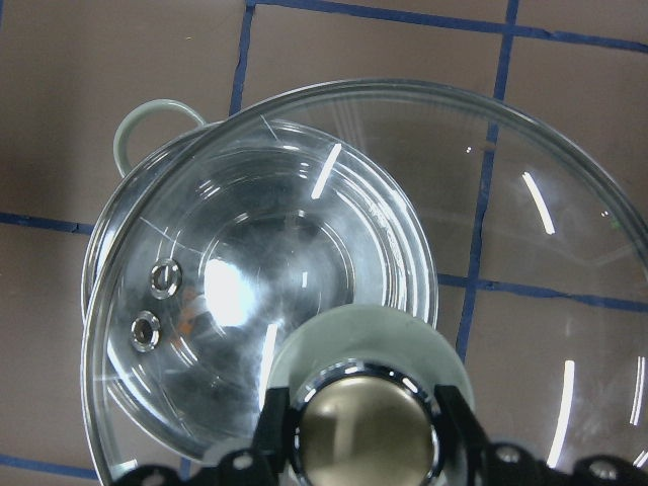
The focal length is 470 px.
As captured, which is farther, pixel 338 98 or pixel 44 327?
pixel 44 327

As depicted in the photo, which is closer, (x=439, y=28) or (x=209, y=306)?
(x=209, y=306)

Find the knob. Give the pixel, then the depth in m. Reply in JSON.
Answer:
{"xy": [365, 437], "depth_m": 0.132}

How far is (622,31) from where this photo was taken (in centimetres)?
42.9

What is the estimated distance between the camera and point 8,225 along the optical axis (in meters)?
0.450

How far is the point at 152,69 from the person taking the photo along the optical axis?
1.451 ft

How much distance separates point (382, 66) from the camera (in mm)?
436

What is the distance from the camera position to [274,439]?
123 mm

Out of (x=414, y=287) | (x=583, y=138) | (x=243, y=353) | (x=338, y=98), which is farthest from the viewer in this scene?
(x=583, y=138)

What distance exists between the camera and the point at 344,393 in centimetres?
13.5

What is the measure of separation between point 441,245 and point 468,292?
50 mm

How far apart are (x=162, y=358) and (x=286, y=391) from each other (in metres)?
0.105

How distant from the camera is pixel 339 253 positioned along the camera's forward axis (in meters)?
0.290

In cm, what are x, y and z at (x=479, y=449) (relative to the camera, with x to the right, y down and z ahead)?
(3.7, 5.2, 11.6)

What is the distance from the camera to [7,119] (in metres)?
0.448

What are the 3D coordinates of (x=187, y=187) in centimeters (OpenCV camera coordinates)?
(-6.7, -2.5, 22.1)

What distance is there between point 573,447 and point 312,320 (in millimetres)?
394

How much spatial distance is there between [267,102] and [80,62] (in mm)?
339
